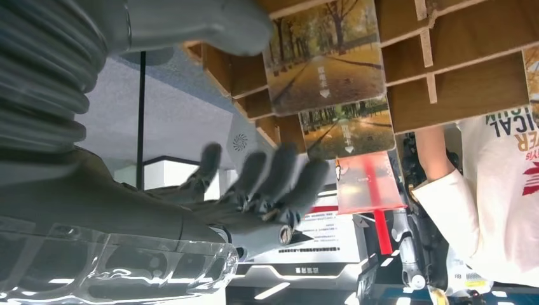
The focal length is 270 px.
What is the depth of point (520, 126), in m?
0.608
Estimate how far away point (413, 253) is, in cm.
165.4
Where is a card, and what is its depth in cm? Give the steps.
Position in the image: (322, 53)
Endpoints: (265, 66), (379, 44)
Apparent size = sqrt((379 - 265)^2 + (66 - 44)^2) = 116 px
Real size: about 5.4 cm
Distance = focal length * real size / apparent size = 270 * 5.4 / 116 = 12.6 cm
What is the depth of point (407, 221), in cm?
171.6
